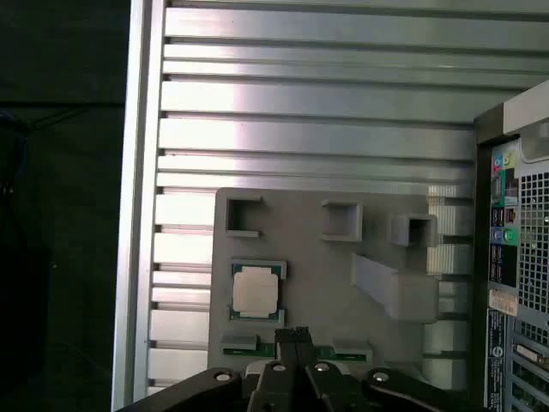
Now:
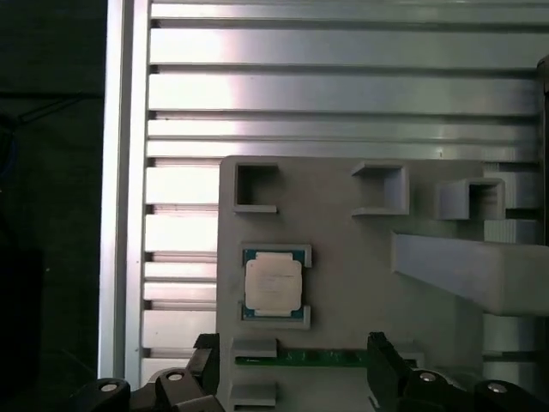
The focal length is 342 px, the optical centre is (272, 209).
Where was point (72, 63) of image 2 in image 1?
[83, 72]
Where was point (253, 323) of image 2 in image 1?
[238, 322]
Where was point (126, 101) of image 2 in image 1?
[141, 140]
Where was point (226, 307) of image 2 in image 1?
[217, 309]
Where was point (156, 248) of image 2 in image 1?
[163, 260]
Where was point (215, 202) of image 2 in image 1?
[211, 224]
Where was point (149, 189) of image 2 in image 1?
[158, 212]
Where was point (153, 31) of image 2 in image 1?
[164, 83]
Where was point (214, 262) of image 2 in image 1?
[210, 272]
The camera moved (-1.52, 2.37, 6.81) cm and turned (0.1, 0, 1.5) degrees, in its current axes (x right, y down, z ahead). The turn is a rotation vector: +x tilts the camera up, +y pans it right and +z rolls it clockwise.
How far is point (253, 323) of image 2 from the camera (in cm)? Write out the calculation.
Same point in image 1: (238, 322)
Lens distortion: small
With the camera's turn undone = (238, 322) rotated by (-0.1, 0, -1.5) degrees = (241, 324)
Shift in x = 241 - 253 = -12 px
Pixels from centre = 241 - 272 = -31 px
Depth = (focal length * move right - pixels from centre * move ahead) / shift = (342 * (-1.52) - (-31) * 6.81) / (-12) = (-519.84 - (-211.11)) / (-12) = -308.73 / (-12) = 25.7 cm
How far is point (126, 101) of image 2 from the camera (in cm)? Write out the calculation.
Same point in image 1: (141, 140)
Lens distortion: small
With the camera's turn undone = (141, 140) rotated by (-0.1, 0, -1.5) degrees = (139, 144)
Shift in y = 144 - 101 = 43 px
Pixels from centre = 144 - 209 = -65 px
Depth = (focal length * move down - pixels from centre * move ahead) / shift = (342 * 2.37 - (-65) * 6.81) / 43 = (810.54 - (-442.65)) / 43 = 1253.19 / 43 = 29.1 cm
